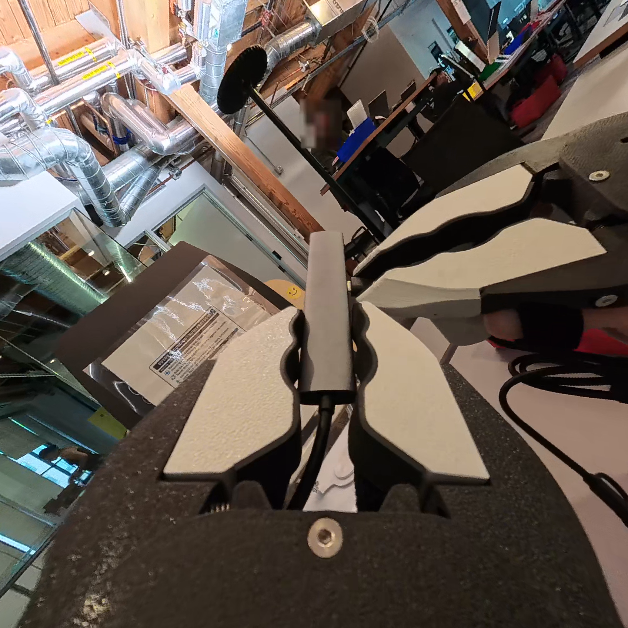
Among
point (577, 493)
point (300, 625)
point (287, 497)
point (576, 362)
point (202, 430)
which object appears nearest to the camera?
point (300, 625)

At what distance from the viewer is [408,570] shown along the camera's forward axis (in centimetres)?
4.3

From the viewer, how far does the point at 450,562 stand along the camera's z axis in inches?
1.71

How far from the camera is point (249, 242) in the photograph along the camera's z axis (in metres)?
4.420

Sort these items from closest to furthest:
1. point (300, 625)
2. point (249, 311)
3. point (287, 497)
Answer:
point (300, 625)
point (287, 497)
point (249, 311)

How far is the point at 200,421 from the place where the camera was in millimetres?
74

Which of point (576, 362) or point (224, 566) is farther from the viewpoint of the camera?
point (576, 362)

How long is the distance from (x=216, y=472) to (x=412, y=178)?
341.6 cm

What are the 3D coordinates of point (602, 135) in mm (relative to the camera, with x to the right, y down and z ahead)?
(122, -75, 123)

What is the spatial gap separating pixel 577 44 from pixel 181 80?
5.572 m

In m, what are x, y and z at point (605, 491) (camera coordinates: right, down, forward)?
(0.264, 0.161, 0.247)

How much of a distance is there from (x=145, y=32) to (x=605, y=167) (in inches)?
135.31

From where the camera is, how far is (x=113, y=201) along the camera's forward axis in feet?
9.511

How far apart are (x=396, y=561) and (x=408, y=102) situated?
118.86 inches

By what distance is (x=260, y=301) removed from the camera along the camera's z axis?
0.495 metres

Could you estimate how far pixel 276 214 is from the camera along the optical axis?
498.5 cm

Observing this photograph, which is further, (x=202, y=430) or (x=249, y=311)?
(x=249, y=311)

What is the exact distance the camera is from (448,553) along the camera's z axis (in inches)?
1.76

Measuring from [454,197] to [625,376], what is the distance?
0.454 feet

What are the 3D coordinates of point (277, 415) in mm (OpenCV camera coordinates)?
(-9, 26, 75)

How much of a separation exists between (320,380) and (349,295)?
0.189 feet

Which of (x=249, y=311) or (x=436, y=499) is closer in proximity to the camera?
(x=436, y=499)

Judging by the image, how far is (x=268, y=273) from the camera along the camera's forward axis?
4.559 m
